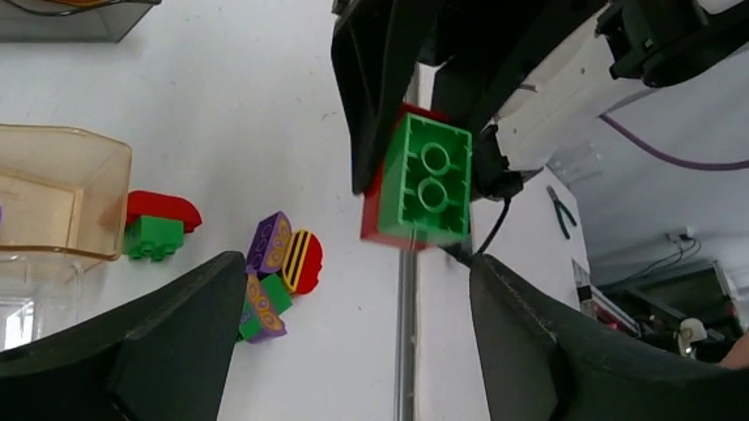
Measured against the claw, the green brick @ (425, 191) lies right.
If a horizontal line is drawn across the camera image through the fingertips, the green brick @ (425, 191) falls above it.
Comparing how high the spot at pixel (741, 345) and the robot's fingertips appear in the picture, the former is lower.
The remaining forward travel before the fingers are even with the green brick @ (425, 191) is 58 millimetres.
